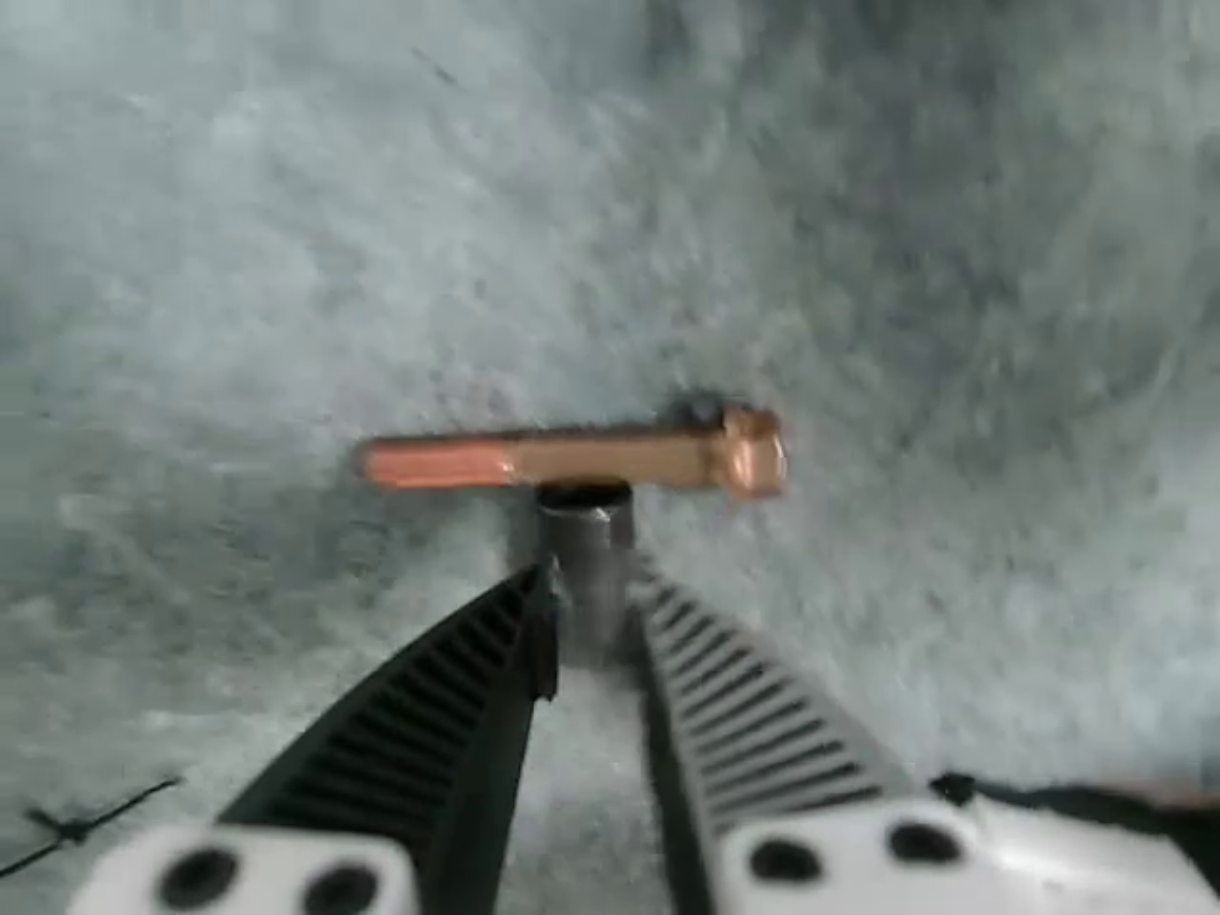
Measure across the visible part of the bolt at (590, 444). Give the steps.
Real size ≈ 7.5 cm
Opposite edges: (378, 438), (784, 451)
Size in the image = √((784 − 378)² + (451 − 438)²) = 406 px
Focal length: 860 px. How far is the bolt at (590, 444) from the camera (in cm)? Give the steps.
Depth = focal length × real size ÷ size in the image = 860 × 7.5 ÷ 406 = 15.9 cm
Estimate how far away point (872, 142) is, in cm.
13.9
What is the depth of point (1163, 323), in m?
0.147
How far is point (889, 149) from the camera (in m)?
0.139
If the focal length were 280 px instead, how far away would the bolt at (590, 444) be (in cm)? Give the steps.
Depth = focal length × real size ÷ size in the image = 280 × 7.5 ÷ 406 = 5.2 cm
